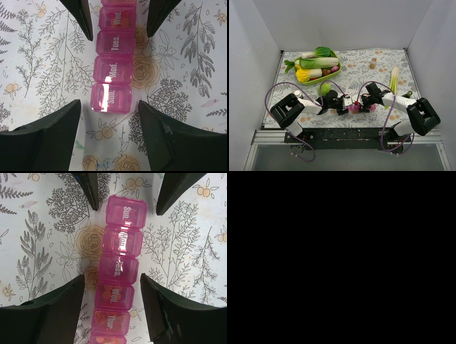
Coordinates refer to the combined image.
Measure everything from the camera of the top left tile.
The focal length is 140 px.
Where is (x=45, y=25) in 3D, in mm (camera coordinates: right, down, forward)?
(-86, -81, 182)

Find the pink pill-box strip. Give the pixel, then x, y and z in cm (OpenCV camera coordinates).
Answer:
(113,67), at (0.3, -1.9, 13.9)

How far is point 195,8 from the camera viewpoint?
161 mm

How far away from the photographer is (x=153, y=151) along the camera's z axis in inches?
3.80

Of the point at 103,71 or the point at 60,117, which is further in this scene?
the point at 103,71

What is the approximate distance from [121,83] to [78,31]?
9.2cm

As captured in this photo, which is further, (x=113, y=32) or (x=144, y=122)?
(x=113, y=32)

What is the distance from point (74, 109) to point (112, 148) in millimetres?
63

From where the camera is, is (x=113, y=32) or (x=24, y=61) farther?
(x=24, y=61)

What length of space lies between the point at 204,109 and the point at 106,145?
0.111m

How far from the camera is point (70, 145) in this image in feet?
0.376

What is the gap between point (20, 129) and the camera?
7.0 centimetres

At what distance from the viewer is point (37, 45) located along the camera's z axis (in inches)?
7.05

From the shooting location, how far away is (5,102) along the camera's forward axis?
173mm

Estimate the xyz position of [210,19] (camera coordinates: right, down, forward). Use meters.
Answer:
(0.114, -0.076, 0.157)

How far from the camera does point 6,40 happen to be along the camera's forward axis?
186 millimetres

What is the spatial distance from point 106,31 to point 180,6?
9.7 centimetres

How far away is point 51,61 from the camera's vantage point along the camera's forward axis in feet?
0.569
